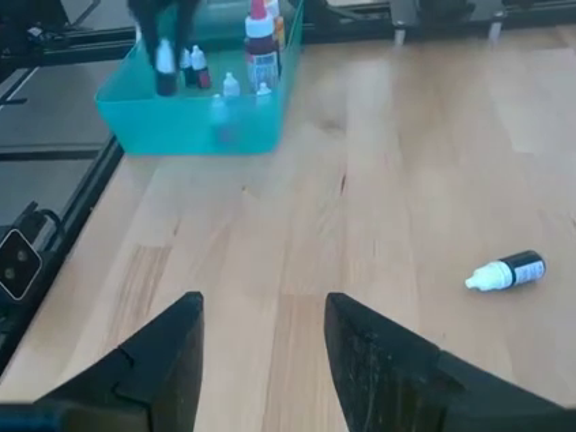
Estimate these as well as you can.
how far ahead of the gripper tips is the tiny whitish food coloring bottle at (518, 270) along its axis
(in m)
About 0.163 m, forward only.
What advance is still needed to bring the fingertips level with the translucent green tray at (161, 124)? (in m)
About 0.350 m, forward only.
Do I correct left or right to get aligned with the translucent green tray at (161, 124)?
Pretty sure it's left.
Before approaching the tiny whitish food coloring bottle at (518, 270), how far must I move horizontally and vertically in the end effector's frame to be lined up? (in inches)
Move the gripper 7.0 in right and 2.4 in down.
